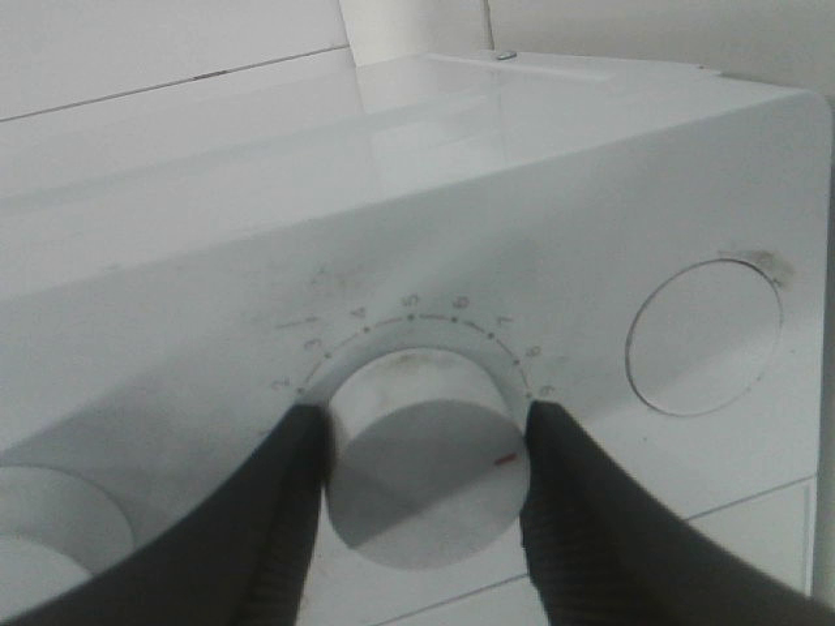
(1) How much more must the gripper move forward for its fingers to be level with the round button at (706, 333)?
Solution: Only counting the approach direction, the round button at (706, 333) is forward of the fingertip plane by 24mm.
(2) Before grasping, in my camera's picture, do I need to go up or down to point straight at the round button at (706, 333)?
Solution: The gripper, to aim squarely at the round button at (706, 333), must move in the image up.
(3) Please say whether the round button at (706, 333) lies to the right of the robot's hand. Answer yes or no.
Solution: yes
